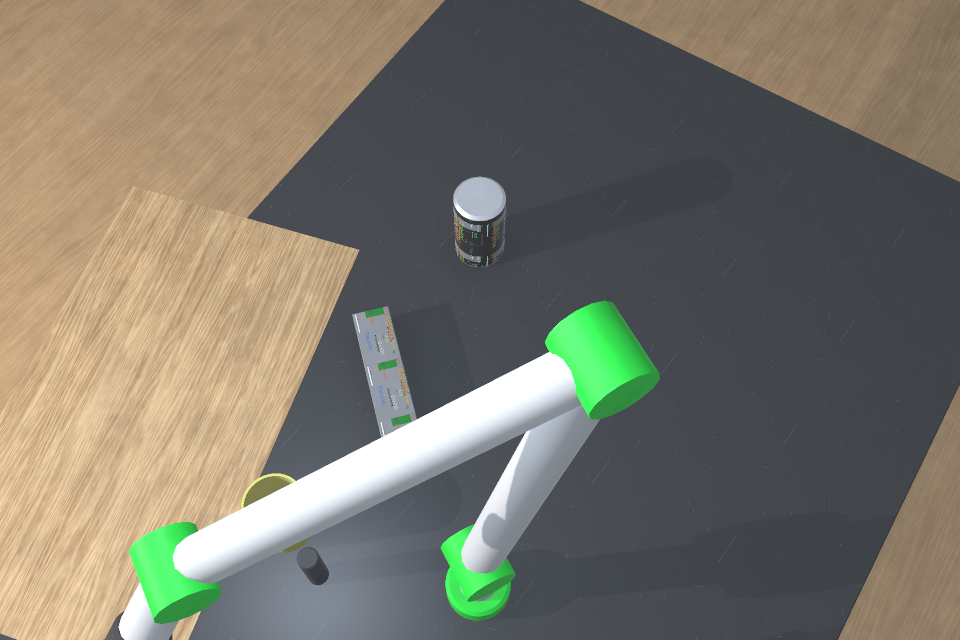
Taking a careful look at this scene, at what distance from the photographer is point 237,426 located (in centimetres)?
121.7

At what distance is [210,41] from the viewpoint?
2.32 meters

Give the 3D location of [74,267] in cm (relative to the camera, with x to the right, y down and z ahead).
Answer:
(-83.9, -10.9, 203.8)

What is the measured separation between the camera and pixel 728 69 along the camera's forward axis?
7.470 feet

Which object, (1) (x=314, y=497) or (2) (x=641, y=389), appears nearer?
(2) (x=641, y=389)

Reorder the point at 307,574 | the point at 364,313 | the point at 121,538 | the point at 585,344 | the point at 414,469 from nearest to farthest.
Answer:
1. the point at 585,344
2. the point at 414,469
3. the point at 307,574
4. the point at 121,538
5. the point at 364,313

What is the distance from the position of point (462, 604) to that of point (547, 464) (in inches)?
15.12

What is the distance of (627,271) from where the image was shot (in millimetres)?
1317

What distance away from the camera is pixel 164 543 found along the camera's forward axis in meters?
0.78

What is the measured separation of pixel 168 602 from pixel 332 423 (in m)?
0.47

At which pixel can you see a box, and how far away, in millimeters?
(384, 369), 1213 millimeters

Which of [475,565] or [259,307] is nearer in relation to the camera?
[475,565]

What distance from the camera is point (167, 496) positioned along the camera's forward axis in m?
1.18

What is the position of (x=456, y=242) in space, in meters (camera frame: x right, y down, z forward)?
(-0.031, -0.102, 1.299)

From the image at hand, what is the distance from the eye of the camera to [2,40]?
91.23 inches

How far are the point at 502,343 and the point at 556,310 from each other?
8.6cm

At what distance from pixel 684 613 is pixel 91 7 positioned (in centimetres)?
202.1

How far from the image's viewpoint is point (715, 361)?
1.26 m
